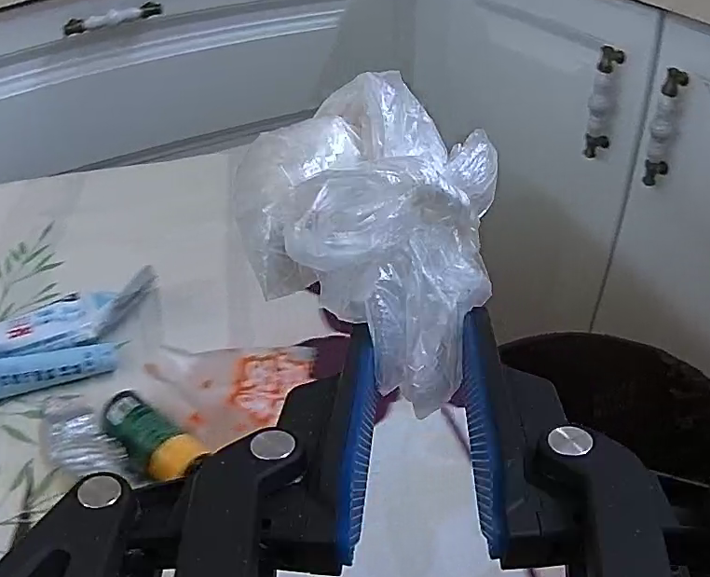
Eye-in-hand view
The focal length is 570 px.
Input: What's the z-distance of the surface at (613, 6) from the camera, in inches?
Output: 17.8
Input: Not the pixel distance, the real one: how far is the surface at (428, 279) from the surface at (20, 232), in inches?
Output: 14.1
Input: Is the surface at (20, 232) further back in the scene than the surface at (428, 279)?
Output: yes
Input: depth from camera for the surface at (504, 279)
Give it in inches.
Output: 31.1
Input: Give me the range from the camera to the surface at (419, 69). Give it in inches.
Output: 30.7
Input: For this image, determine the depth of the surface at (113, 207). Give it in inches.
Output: 15.2
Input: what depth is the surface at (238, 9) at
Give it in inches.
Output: 24.6
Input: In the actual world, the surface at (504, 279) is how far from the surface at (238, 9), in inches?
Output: 20.1
